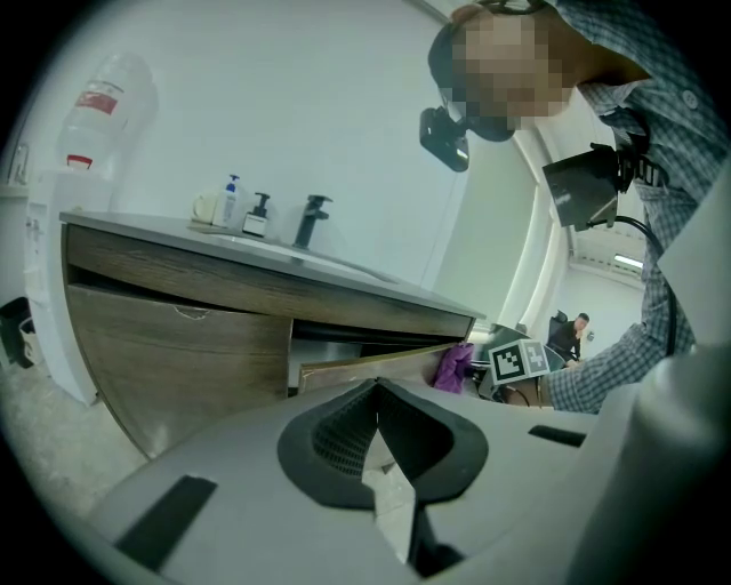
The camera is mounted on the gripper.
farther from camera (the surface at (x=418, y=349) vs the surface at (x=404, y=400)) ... the surface at (x=418, y=349)
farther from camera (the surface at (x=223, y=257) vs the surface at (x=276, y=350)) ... the surface at (x=276, y=350)
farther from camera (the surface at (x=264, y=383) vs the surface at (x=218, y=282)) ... the surface at (x=264, y=383)
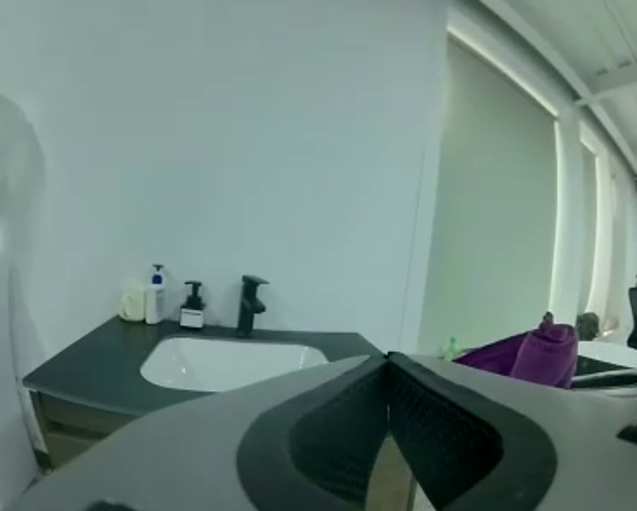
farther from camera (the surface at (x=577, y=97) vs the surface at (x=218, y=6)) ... the surface at (x=577, y=97)
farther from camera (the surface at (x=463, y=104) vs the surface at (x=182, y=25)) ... the surface at (x=463, y=104)
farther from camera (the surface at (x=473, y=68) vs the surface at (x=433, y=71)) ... the surface at (x=473, y=68)
